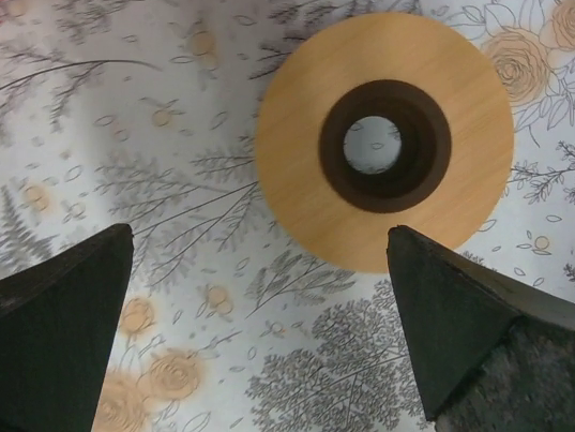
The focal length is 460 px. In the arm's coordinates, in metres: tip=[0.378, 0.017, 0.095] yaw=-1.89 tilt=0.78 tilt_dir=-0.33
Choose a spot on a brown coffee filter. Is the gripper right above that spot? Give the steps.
Brown coffee filter: at (388, 66)
Where the gripper would land: (260, 199)
Gap right in the image ≈ 0.057 m
Gap up in the image ≈ 0.063 m
Image right, in the arm's axes = (cos(yaw), sin(yaw)) = (cos(-1.89), sin(-1.89)) = (-0.314, -0.949)
Image up, in the arm's axes = (-sin(yaw), cos(yaw)) = (0.949, -0.314)
Move = gap right · image right + gap up · image up = 0.057 · (-0.314, -0.949) + 0.063 · (0.949, -0.314) = (0.042, -0.074) m
New position = tip + move = (0.378, 0.017) + (0.042, -0.074) = (0.420, -0.057) m
Length of the move = √(0.042² + (-0.074)²) = 0.085 m
Lined up (within 0.02 m)? 0.085 ≥ 0.02, so no
